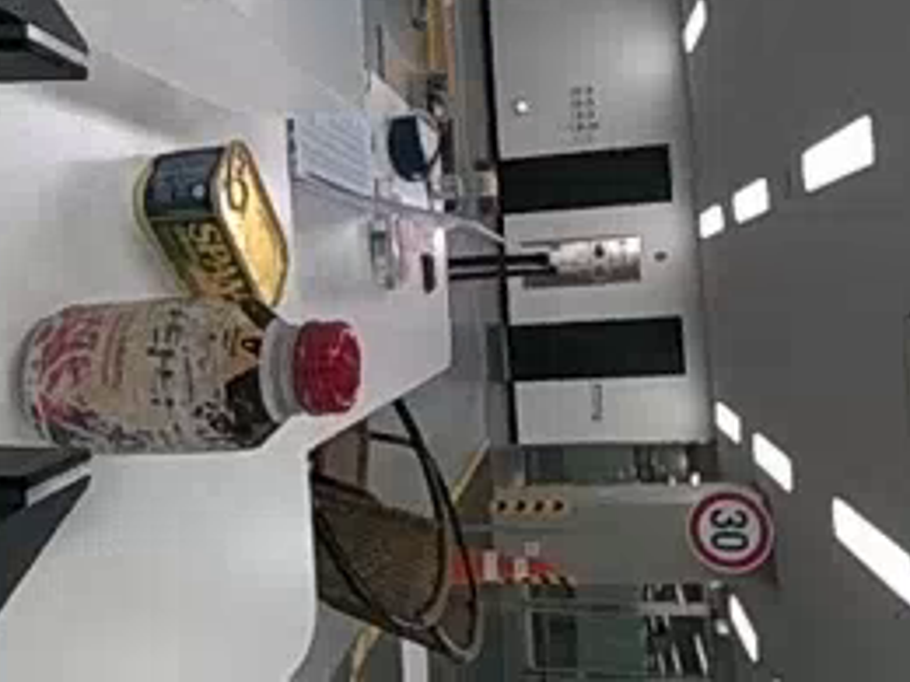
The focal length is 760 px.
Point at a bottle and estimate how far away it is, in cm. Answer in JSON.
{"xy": [155, 375], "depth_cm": 28.9}
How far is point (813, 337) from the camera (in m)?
4.934
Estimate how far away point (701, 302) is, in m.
8.005
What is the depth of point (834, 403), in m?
4.635
